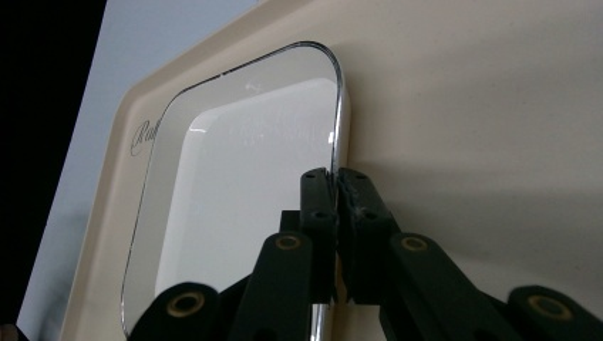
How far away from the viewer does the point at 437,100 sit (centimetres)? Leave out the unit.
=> 10.6
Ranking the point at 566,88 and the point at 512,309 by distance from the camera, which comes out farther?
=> point at 566,88
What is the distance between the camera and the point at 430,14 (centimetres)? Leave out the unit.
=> 11.5
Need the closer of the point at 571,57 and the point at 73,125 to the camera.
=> point at 571,57
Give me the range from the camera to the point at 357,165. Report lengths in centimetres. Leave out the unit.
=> 12.1
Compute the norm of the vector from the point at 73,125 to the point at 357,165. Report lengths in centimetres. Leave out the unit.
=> 51.9
